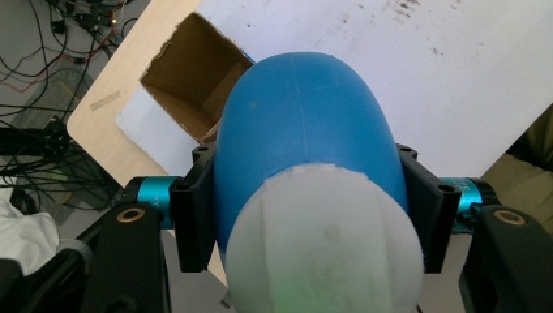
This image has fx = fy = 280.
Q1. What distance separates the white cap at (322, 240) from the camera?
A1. Roughly 5.6 cm.

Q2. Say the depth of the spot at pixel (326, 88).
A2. Roughly 9.0 cm.

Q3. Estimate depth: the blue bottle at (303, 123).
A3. Roughly 8.2 cm.

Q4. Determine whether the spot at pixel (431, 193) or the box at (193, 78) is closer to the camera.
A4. The spot at pixel (431, 193).

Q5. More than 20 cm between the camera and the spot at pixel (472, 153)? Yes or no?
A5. Yes.

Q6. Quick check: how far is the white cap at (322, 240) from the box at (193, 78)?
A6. Roughly 36.6 cm.

